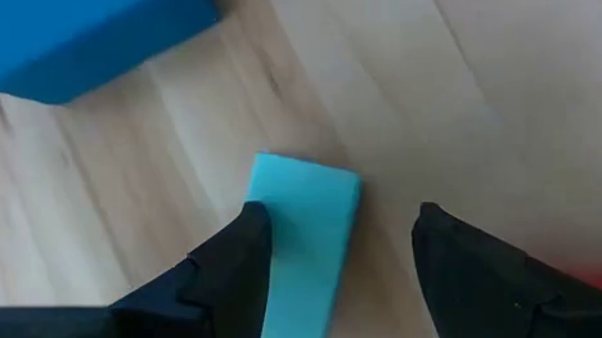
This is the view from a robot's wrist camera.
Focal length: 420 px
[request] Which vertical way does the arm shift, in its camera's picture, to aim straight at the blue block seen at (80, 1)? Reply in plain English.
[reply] Move the hand up.
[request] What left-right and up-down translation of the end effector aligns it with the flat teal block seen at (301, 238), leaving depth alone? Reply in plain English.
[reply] Roughly 1.0 centimeters to the left and 0.2 centimeters down.
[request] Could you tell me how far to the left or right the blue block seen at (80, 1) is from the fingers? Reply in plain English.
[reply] Probably 6.4 centimeters to the left.
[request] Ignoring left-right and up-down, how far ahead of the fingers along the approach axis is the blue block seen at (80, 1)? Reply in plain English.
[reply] About 1.0 centimeters along the axis.
